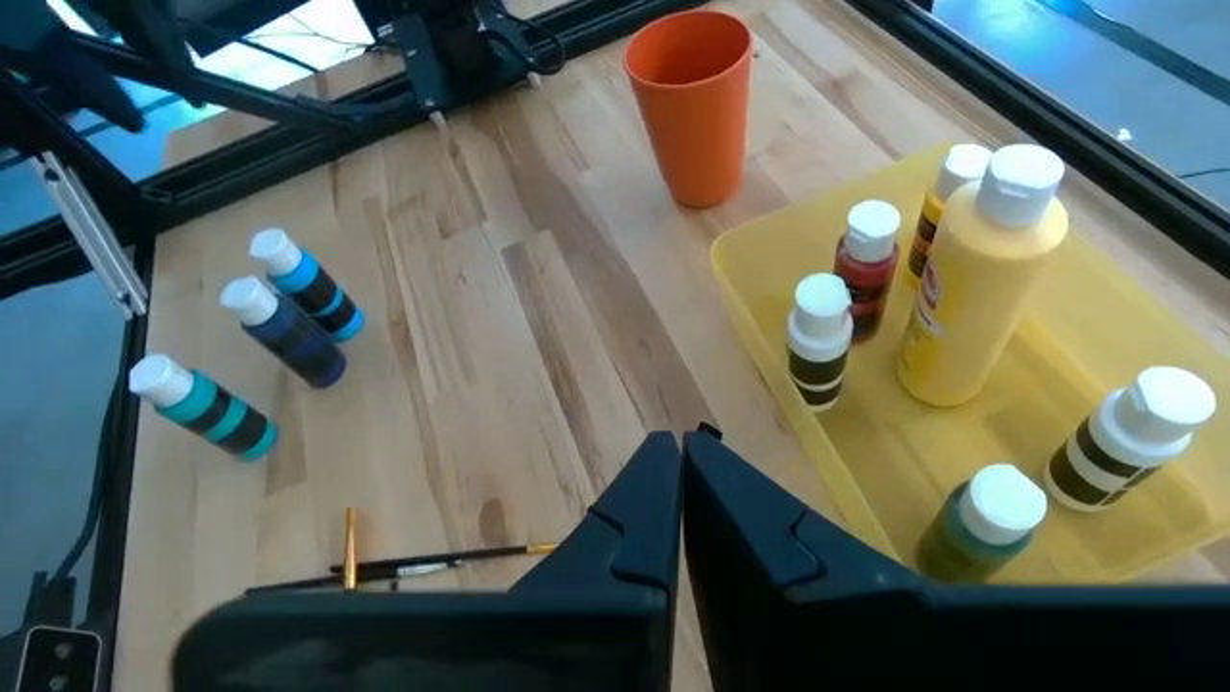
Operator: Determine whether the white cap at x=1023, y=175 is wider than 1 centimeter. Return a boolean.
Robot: True
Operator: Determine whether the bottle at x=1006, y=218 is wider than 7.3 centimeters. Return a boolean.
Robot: False
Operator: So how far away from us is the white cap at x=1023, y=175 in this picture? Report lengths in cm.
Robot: Somewhere near 25 centimeters.
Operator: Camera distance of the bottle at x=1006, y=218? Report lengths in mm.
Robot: Its depth is about 256 millimeters.
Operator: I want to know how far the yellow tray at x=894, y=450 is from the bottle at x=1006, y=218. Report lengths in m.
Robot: About 0.16 meters, straight-line.
